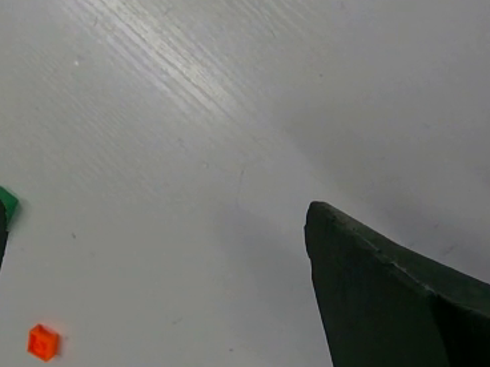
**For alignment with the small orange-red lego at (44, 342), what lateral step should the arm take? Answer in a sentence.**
The lateral move that lines the hand up with the small orange-red lego at (44, 342) is 73 millimeters to the left.

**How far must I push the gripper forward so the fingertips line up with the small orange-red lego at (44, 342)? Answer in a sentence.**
Measured along the approach axis, the fingertips are short of the small orange-red lego at (44, 342) by 31 millimeters.

